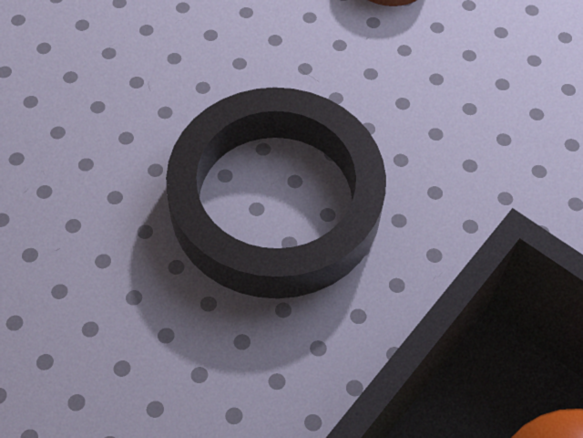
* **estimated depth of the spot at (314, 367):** 466 mm
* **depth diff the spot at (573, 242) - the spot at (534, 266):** 77 mm
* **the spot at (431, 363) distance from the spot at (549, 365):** 75 mm
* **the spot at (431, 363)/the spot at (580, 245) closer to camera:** the spot at (431, 363)
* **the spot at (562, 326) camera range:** 442 mm
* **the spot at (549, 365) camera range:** 466 mm
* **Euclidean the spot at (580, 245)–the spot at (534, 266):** 87 mm
